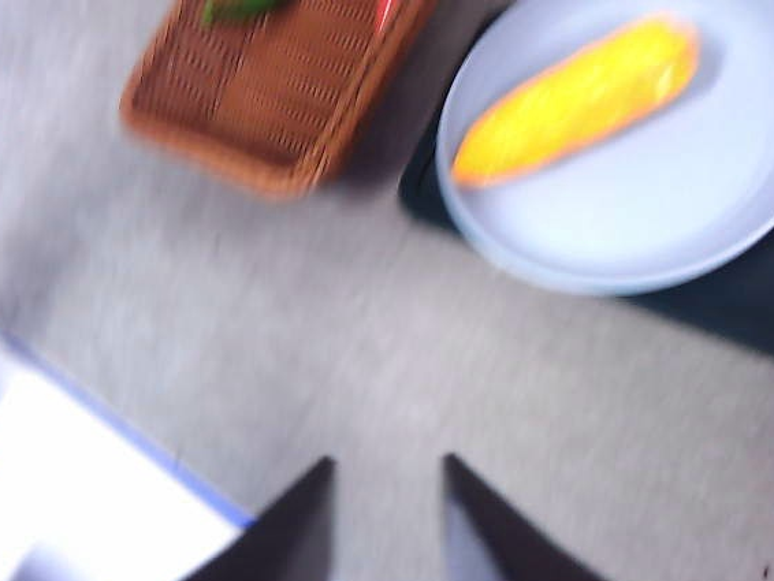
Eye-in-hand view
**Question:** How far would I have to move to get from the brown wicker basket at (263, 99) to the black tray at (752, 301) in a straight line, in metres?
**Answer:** around 0.352 m

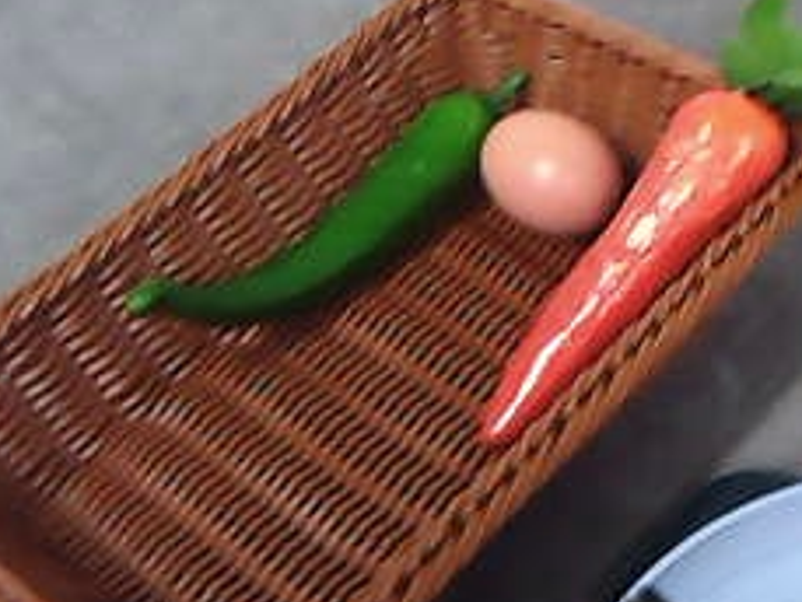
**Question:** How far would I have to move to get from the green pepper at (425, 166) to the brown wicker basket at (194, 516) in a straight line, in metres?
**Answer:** around 0.150 m

